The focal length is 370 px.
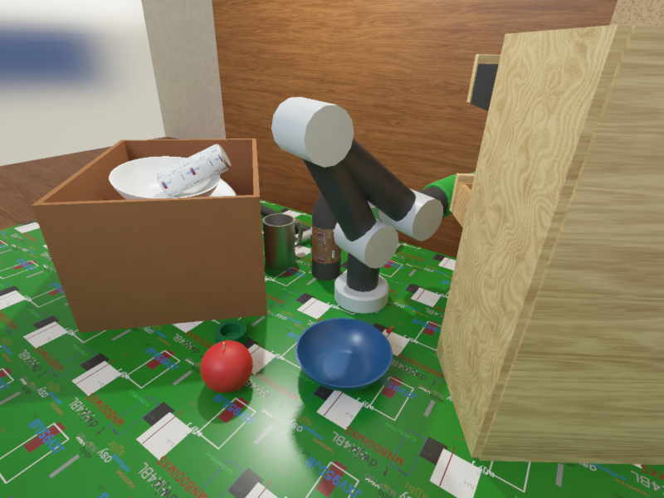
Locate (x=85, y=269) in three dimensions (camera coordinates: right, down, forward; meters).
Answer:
(-0.367, 0.030, 0.553)

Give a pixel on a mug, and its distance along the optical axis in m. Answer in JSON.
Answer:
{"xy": [280, 241], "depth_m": 0.757}

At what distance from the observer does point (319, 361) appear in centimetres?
55.7

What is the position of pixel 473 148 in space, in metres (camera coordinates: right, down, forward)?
(0.357, -0.255, 0.941)

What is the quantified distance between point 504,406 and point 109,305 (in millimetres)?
574

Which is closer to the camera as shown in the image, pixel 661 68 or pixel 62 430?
pixel 661 68

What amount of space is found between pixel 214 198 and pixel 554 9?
2.541 ft

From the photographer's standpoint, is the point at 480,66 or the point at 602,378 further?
the point at 480,66

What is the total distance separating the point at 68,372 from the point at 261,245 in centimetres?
32.5

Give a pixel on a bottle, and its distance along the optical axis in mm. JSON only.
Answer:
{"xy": [324, 242], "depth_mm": 717}

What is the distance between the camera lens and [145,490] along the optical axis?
1.291 ft

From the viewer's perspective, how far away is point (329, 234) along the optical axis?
27.89 inches

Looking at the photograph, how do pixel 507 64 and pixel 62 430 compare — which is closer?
pixel 507 64

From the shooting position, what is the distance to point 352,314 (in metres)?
0.67

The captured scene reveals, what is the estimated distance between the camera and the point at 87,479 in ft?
1.32

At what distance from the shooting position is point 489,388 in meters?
0.39

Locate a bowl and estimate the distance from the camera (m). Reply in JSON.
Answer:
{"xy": [344, 353], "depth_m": 0.572}

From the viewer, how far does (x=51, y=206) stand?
50.3 cm

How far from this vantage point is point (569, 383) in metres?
0.37

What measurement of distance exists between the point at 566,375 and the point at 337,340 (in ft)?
1.03
